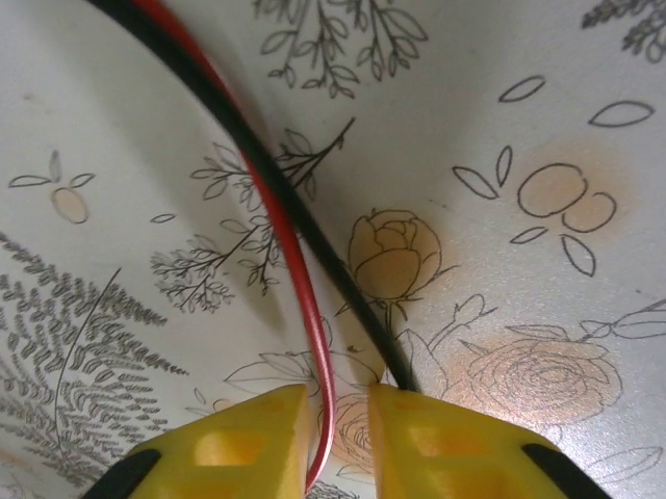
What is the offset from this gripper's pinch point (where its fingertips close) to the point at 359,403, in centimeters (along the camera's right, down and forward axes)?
(0.4, 0.1, 0.2)

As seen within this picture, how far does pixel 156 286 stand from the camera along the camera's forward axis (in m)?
0.089

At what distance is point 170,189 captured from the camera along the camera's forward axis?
73 mm

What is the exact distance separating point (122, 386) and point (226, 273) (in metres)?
0.067

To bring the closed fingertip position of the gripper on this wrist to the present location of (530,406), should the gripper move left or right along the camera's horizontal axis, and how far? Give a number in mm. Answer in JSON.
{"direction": "right", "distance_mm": 38}

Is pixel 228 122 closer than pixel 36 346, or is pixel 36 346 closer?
pixel 228 122

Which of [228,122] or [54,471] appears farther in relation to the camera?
[54,471]

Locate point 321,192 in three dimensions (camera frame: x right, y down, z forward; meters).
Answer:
(-0.002, -0.009, 0.065)

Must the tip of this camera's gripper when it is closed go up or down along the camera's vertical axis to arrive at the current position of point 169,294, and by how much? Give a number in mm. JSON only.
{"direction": "up", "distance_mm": 26}

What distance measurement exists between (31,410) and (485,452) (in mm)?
162

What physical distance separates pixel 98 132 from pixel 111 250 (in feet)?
0.089

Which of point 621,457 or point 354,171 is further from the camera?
point 621,457

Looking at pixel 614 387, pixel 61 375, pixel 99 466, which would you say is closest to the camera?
pixel 614 387

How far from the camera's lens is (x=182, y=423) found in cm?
12.4

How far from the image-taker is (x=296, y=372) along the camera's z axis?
0.094 meters

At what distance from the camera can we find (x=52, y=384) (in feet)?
0.430

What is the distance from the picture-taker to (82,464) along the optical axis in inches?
6.63

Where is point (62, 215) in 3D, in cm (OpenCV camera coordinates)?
(-5.7, -0.7, 8.4)

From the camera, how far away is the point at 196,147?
0.066 meters

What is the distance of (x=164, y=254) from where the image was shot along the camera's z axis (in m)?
0.083

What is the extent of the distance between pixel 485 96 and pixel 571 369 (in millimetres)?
53

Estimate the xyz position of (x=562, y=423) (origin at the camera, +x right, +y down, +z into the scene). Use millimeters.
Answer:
(46, 36, 83)

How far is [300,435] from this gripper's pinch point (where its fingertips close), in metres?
0.019

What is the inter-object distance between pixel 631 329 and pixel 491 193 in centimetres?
3.4

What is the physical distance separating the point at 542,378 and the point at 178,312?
0.078m

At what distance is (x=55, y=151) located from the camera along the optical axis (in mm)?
74

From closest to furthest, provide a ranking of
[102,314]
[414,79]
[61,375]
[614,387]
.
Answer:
[414,79]
[614,387]
[102,314]
[61,375]
